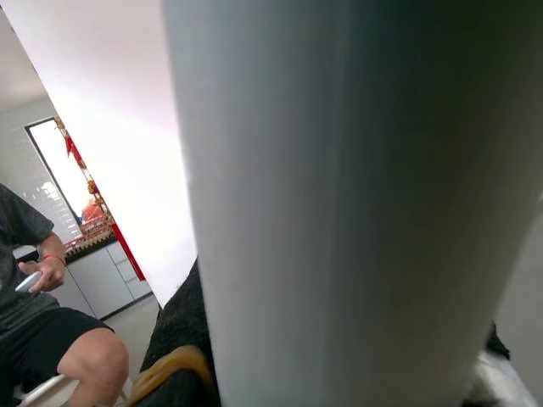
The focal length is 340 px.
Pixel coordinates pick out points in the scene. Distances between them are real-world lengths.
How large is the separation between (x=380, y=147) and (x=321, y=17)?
1.9cm

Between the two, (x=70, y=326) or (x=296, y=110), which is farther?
(x=70, y=326)

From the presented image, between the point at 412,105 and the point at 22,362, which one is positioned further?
the point at 22,362

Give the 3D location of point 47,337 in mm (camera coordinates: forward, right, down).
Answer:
(885, -588, 359)

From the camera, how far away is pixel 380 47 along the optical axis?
0.147 feet

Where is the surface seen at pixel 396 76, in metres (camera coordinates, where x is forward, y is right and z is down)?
(0.045, 0.016, -0.016)

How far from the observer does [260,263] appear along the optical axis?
2.25 inches

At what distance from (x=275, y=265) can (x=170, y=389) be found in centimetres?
2.8

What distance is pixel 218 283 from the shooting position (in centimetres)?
6.4

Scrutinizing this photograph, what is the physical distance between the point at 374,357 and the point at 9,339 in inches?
44.30

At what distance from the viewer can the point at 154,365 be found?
2.28 inches

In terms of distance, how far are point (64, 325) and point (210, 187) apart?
3.454 ft

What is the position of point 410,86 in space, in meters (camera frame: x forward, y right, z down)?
(0.045, 0.018, -0.015)

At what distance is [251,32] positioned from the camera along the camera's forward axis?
49mm

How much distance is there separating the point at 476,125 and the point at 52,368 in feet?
3.59

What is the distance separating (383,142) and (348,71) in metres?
0.01

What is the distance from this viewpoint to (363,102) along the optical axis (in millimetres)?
46

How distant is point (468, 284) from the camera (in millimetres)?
56

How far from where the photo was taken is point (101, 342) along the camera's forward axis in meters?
0.87

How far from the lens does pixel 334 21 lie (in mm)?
45
